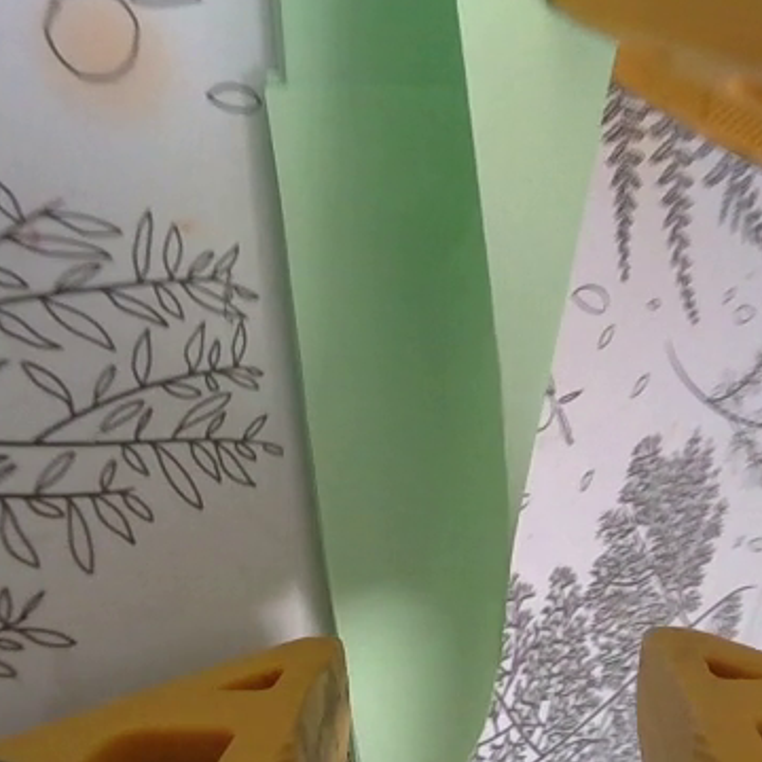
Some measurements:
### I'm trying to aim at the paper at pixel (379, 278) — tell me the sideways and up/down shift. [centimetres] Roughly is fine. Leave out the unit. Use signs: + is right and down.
[-1, -4]

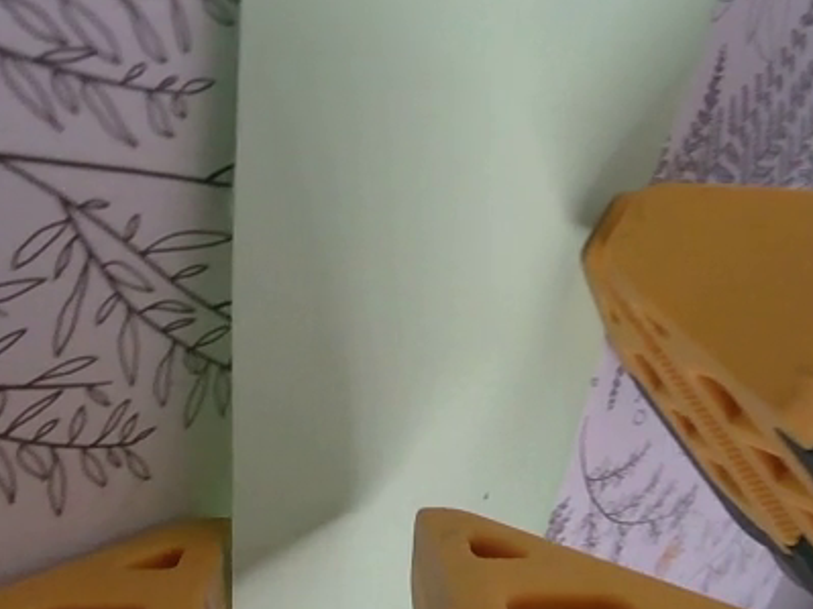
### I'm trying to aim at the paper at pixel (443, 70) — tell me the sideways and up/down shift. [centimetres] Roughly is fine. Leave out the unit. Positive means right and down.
[1, -5]

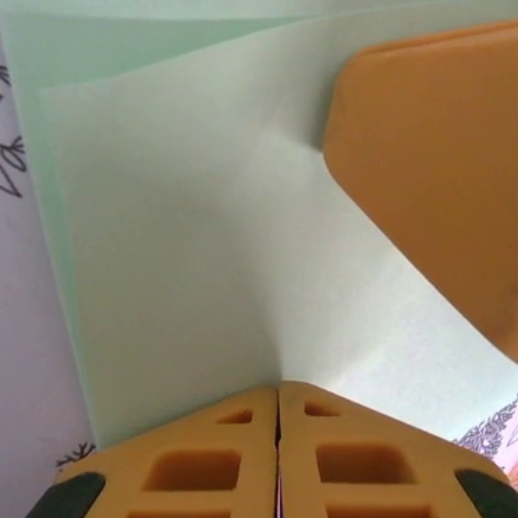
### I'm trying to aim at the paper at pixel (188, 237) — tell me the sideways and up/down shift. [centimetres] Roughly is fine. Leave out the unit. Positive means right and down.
[-1, -4]

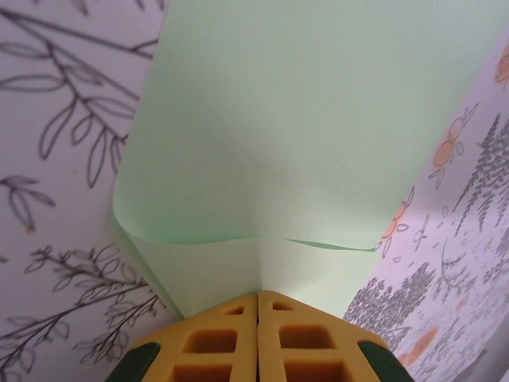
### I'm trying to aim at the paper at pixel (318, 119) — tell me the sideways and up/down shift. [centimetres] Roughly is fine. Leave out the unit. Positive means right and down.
[1, -5]

